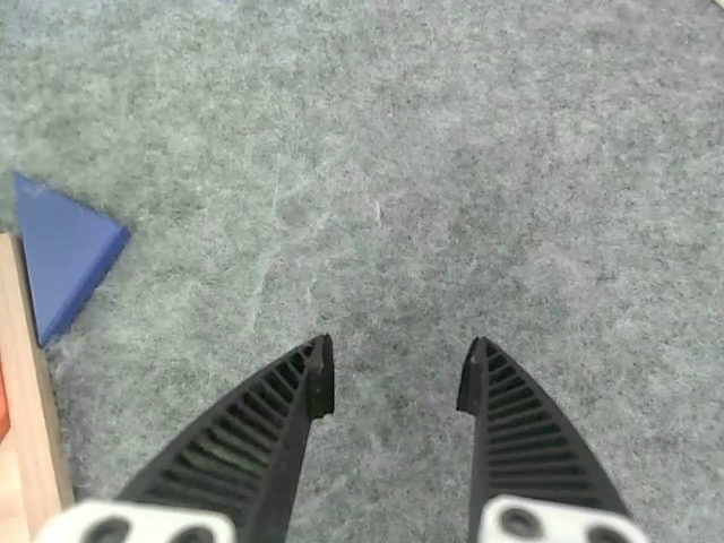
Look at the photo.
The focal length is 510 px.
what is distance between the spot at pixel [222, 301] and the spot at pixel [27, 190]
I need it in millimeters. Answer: Just about 82 mm.
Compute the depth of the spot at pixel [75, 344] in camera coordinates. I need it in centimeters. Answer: Depth: 17.8 cm.
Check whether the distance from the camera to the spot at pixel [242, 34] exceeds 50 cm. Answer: no
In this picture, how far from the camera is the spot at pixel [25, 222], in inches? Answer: Approximately 7.2 in.
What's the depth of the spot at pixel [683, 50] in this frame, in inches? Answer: I'd estimate 9.2 in.
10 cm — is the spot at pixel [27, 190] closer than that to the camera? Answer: no
